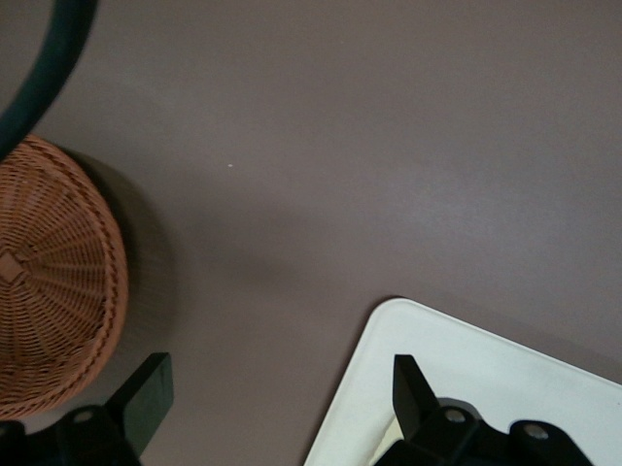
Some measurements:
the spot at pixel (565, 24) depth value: 362mm
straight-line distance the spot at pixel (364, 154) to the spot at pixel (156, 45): 239mm
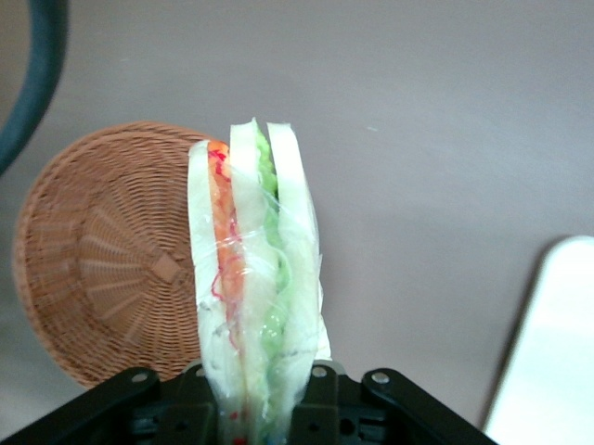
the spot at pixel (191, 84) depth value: 369mm
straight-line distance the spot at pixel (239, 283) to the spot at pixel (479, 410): 391mm
